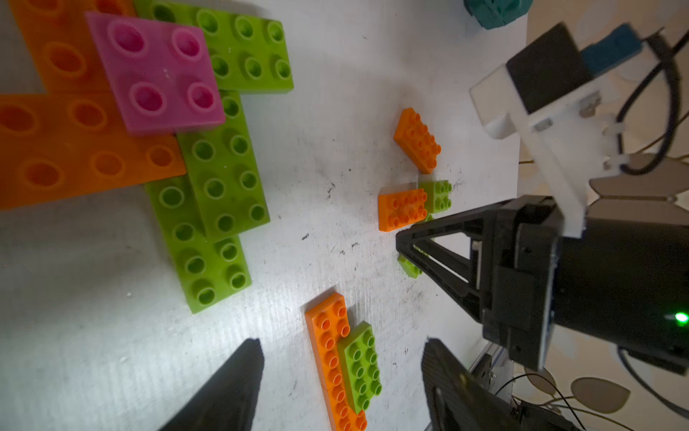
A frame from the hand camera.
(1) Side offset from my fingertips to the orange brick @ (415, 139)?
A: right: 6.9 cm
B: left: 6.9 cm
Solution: A
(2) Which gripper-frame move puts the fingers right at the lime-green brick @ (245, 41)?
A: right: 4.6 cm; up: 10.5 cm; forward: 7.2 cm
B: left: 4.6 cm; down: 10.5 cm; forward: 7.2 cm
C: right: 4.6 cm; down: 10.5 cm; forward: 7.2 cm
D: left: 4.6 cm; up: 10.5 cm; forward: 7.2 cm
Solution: D
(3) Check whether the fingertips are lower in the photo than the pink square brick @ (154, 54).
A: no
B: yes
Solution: B
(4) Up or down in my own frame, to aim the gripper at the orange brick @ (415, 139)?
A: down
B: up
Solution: B
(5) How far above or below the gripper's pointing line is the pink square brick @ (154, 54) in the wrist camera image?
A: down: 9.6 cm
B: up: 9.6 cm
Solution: B
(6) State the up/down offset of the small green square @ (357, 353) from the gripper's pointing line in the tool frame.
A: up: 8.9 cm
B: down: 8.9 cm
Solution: B
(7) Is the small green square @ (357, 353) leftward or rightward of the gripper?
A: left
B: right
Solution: B
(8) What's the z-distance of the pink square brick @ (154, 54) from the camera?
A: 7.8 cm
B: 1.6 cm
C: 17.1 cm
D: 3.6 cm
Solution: A
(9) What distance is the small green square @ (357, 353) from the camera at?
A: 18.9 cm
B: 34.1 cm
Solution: A
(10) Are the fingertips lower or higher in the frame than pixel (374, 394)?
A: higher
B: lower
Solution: A
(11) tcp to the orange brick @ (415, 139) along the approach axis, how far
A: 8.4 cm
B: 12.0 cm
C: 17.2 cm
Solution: C
